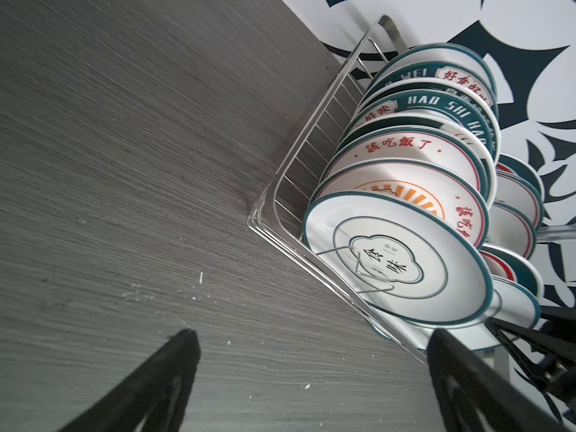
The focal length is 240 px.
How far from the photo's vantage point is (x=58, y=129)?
0.676 ft

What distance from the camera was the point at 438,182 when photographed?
19.4cm

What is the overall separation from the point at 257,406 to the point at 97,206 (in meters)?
0.232

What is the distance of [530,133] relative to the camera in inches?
17.45

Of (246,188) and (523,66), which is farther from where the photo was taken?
(523,66)

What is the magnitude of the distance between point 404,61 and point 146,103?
29.7cm

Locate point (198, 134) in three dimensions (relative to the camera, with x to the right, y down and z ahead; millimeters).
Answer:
(-93, -81, 262)

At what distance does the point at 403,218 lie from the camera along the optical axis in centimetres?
19.0

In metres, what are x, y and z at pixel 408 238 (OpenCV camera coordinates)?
(0.106, 0.019, 0.204)

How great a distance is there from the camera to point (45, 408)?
18.7 centimetres

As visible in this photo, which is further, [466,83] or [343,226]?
[466,83]

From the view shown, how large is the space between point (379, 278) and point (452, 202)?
0.343 feet

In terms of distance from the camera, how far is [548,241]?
27.19 inches

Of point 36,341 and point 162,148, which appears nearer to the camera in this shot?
point 36,341

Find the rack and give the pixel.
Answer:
(292, 168)

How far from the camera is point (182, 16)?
269 millimetres

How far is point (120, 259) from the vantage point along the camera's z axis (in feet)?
0.711

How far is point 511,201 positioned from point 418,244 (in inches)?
9.03
